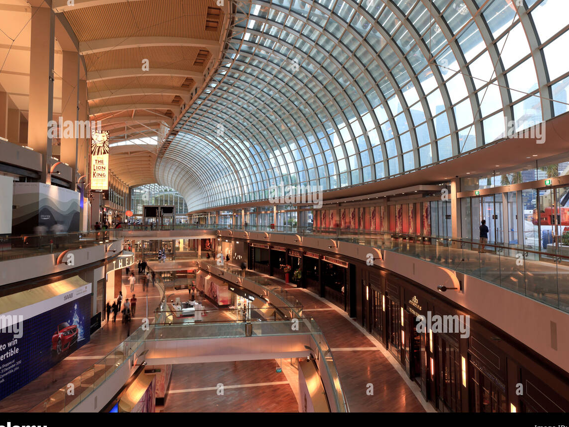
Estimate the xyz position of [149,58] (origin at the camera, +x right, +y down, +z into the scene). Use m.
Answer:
(-9.13, -10.48, 25.11)

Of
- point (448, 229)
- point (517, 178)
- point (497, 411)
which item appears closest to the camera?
point (497, 411)

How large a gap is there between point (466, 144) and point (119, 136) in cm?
3880

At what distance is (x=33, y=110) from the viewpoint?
16500 millimetres

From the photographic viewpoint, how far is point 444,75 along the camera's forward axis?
57.2ft

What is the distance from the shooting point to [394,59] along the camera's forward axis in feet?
65.2

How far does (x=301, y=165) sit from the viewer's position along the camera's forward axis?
128 ft

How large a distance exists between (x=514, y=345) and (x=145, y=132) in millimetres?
45525

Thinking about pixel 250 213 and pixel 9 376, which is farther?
pixel 250 213

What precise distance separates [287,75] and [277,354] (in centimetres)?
2142

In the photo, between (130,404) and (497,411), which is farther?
(130,404)

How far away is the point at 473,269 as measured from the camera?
831cm

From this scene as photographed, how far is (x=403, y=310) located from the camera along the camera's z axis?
14.3 metres

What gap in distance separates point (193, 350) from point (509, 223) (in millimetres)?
15093

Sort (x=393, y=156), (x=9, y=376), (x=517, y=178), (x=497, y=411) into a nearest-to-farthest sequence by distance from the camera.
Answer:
(x=497, y=411), (x=9, y=376), (x=517, y=178), (x=393, y=156)

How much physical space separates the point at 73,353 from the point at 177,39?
691 inches

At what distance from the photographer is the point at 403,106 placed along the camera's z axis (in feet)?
70.5

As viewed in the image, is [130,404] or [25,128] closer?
[130,404]

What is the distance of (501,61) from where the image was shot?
13.8 meters

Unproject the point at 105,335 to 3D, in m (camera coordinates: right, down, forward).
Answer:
(-8.60, 5.89, 17.78)

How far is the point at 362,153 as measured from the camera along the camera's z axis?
93.3ft

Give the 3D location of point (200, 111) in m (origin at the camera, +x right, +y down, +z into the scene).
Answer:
(-9.29, -11.27, 40.76)

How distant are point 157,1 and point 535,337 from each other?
21.0 meters
